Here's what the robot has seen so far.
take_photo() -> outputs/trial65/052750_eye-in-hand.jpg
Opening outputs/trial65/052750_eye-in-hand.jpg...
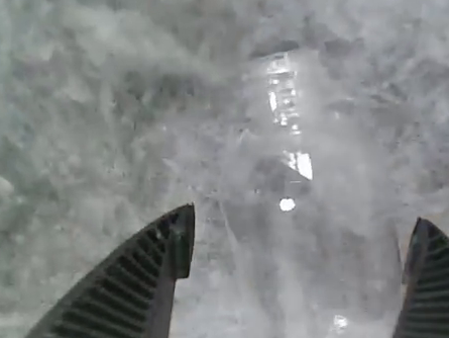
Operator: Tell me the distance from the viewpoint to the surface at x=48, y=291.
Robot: about 5.6 inches
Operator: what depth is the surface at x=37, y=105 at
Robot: about 5.0 inches
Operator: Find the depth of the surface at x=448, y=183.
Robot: about 5.3 inches
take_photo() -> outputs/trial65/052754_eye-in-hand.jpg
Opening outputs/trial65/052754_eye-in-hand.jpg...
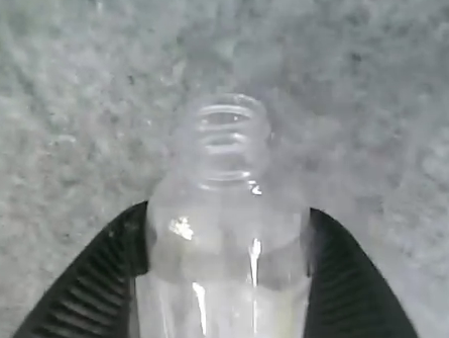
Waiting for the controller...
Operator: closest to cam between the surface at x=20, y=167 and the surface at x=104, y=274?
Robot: the surface at x=104, y=274
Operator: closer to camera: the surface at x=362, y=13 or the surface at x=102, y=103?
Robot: the surface at x=362, y=13
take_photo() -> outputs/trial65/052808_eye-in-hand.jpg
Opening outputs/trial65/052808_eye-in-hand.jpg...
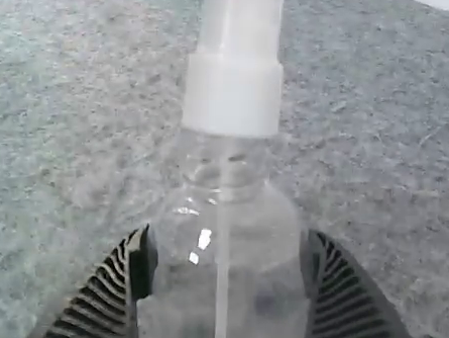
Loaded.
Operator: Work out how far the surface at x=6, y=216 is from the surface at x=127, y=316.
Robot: about 7.2 inches
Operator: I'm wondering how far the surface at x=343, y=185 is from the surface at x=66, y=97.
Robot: about 7.6 inches
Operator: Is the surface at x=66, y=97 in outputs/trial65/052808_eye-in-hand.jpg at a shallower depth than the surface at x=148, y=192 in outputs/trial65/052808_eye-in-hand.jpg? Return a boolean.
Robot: false
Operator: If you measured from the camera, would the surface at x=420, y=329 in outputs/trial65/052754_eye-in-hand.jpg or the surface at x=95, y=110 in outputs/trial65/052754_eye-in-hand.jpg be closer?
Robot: the surface at x=95, y=110 in outputs/trial65/052754_eye-in-hand.jpg
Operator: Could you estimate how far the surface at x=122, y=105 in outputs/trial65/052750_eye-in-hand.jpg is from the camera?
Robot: about 5.0 inches
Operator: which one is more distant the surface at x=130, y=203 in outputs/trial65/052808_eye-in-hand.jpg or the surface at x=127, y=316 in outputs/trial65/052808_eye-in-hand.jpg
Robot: the surface at x=130, y=203 in outputs/trial65/052808_eye-in-hand.jpg
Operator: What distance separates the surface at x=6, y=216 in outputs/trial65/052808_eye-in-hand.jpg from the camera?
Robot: about 9.9 inches
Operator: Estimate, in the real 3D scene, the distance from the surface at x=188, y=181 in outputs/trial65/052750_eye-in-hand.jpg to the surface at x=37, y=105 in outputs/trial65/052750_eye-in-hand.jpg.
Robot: about 1.8 inches
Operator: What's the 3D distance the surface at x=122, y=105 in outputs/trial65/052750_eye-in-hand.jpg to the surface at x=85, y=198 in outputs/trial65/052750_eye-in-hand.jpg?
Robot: about 1.2 inches
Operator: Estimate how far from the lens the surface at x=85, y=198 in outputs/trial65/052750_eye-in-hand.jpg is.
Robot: about 5.3 inches
